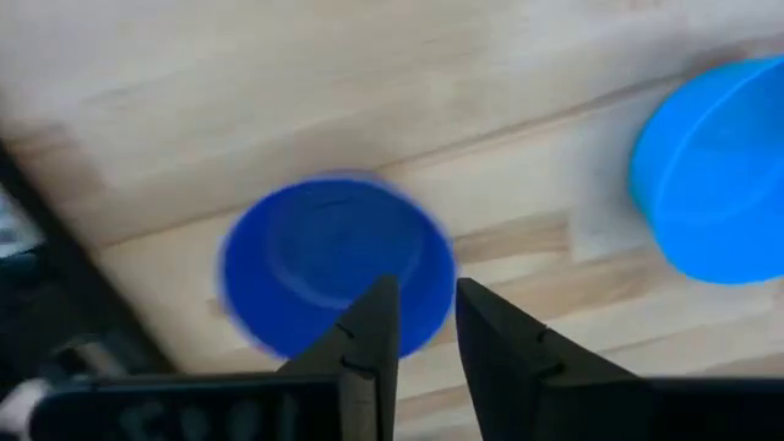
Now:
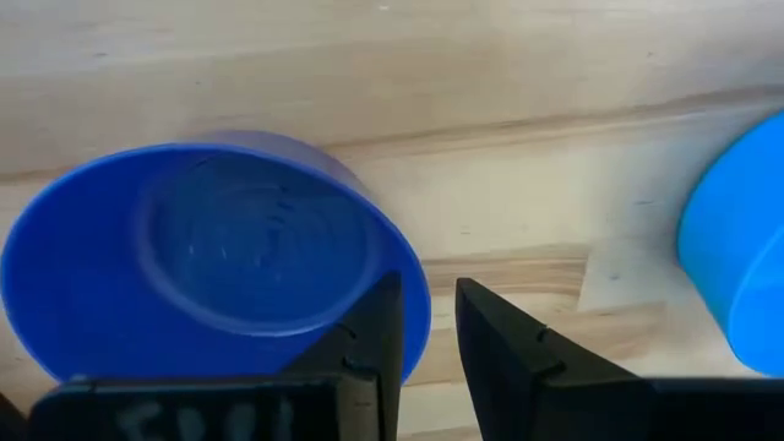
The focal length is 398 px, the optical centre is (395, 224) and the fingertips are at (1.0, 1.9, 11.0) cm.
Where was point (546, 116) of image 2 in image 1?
[514, 124]
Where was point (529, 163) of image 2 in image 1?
[509, 158]
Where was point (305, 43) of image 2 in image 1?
[353, 110]
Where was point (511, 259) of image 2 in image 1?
[512, 228]
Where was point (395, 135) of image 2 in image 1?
[419, 153]
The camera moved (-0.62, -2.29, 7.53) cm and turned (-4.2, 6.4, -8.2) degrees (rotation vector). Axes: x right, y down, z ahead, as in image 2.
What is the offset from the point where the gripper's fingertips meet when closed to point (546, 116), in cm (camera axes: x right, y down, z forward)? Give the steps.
Same point in image 1: (514, 124)
Lens distortion: small
With the camera's turn undone = (514, 124) rotated by (4.2, -6.4, 8.2) degrees = (484, 111)
Disparity in x = 484 − 546 = -62 px
Pixels from centre = 484 − 395 = 89 px
Depth = (focal length × move right − pixels from centre × move ahead) / disparity = (398 × (-0.62) − 89 × 7.53) / (-62) = (-246.76 − 670.17) / (-62) = -916.93 / (-62) = 14.8 cm
Right of the camera = (x − centre x) × depth / focal length = (546 − 395) × 14.8 / 398 = 5.6 cm
Down from the camera = (y − centre y) × depth / focal length = (116 − 224) × 14.8 / 398 = -4.0 cm
From the fingertips = (right, down, depth) − fingertips = (5.6, -4.0, 14.8) − (1.0, 1.9, 11.0) = (4.6, -5.9, 3.8) cm
Would closing now pinch that exact spot? no
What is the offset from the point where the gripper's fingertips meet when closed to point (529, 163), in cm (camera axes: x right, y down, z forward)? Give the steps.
Same point in image 1: (509, 158)
Lens distortion: small
With the camera's turn undone = (509, 158) rotated by (4.2, -6.4, 8.2) degrees = (474, 144)
Disparity in x = 474 − 529 = -55 px
Pixels from centre = 474 − 395 = 79 px
Depth = (focal length × move right − pixels from centre × move ahead) / disparity = (398 × (-0.62) − 79 × 7.53) / (-55) = (-246.76 − 594.87) / (-55) = -841.63 / (-55) = 15.3 cm
Right of the camera = (x − centre x) × depth / focal length = (529 − 395) × 15.3 / 398 = 5.2 cm
Down from the camera = (y − centre y) × depth / focal length = (163 − 224) × 15.3 / 398 = -2.3 cm
From the fingertips = (right, down, depth) − fingertips = (5.2, -2.3, 15.3) − (1.0, 1.9, 11.0) = (4.2, -4.2, 4.3) cm
Would closing now pinch that exact spot? no
